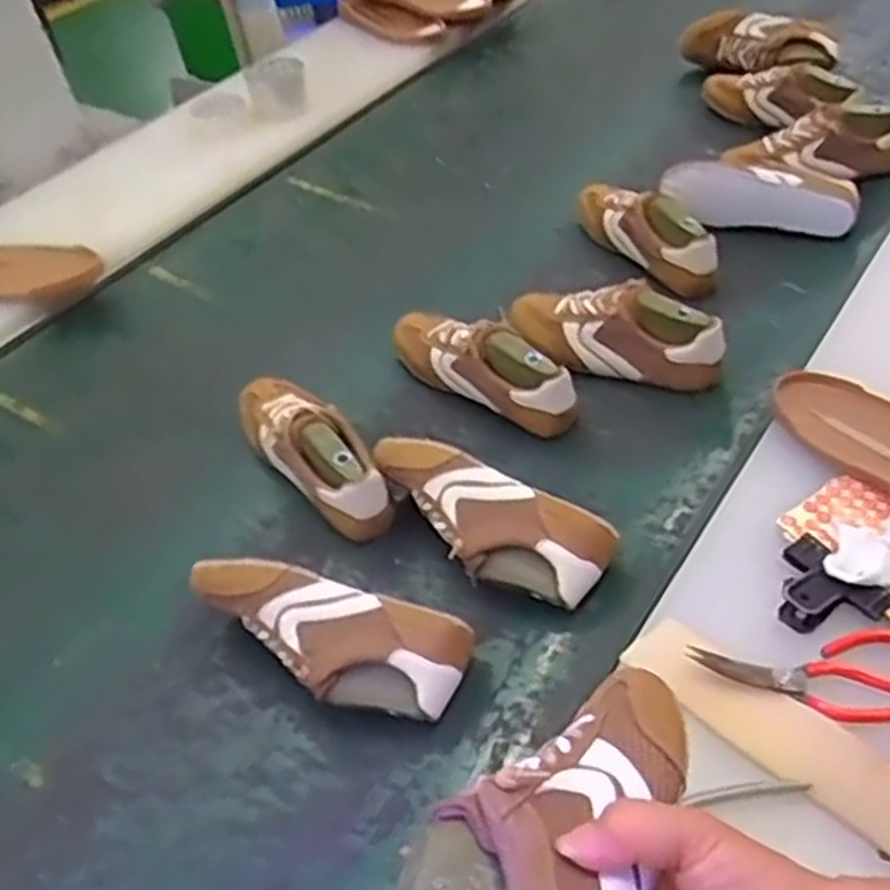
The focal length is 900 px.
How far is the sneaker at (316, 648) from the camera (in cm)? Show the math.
Edge pixels: (189, 583), (465, 672)
True size across the view ≈ 23.7 cm
Size in pixels = √((465 − 189)² + (672 − 583)²) = 290 px
Distance from the camera = focal length × true size ÷ size in pixels = 900 × 23.7 ÷ 290 = 73.6 cm
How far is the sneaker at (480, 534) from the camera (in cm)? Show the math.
Edge pixels: (372, 456), (608, 569)
True size across the view ≈ 23.5 cm
Size in pixels = √((608 − 372)² + (569 − 456)²) = 262 px
Distance from the camera = focal length × true size ÷ size in pixels = 900 × 23.5 ÷ 262 = 80.7 cm
